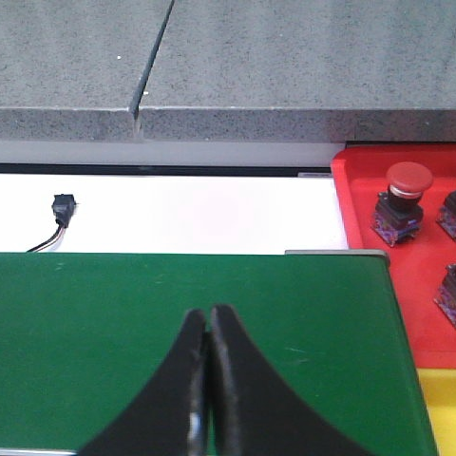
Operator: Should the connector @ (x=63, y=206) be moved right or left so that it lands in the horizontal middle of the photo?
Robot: right
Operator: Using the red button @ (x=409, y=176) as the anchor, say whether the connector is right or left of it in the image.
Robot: left
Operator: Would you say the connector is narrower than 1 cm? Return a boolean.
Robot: False
